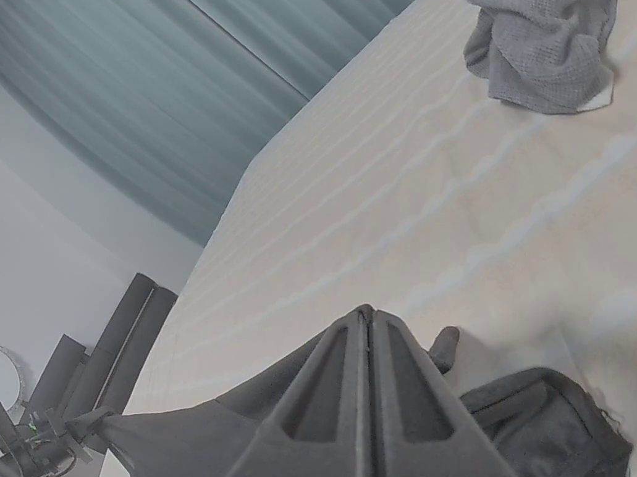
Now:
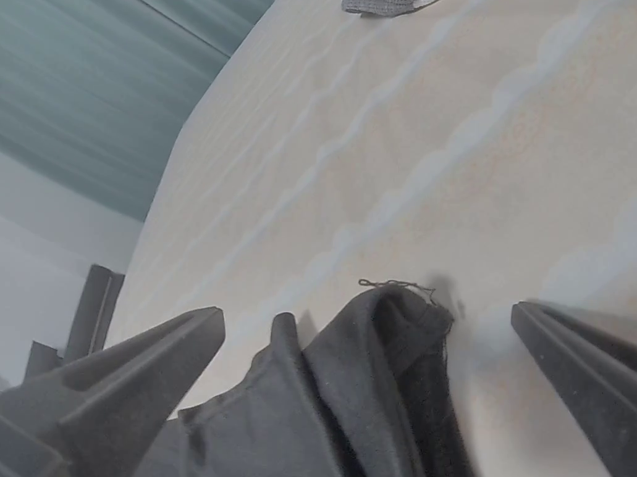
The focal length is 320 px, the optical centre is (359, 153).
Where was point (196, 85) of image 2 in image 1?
[271, 121]
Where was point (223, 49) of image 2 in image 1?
[305, 91]
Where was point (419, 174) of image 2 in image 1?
[610, 311]
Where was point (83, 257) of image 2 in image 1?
[130, 264]
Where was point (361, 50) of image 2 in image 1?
[511, 144]
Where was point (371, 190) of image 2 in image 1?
[550, 317]
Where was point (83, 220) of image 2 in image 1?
[138, 230]
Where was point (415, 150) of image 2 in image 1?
[603, 283]
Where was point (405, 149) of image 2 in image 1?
[591, 279]
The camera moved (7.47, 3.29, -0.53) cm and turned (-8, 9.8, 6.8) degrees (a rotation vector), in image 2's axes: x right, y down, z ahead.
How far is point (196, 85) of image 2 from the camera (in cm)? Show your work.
Match in image 1: (271, 121)
Lens distortion: too large to triangulate
Depth by eye ~ 155.4 cm
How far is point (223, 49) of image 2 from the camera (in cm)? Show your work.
Match in image 1: (305, 91)
Lens distortion: too large to triangulate
Depth by eye ~ 144.9 cm
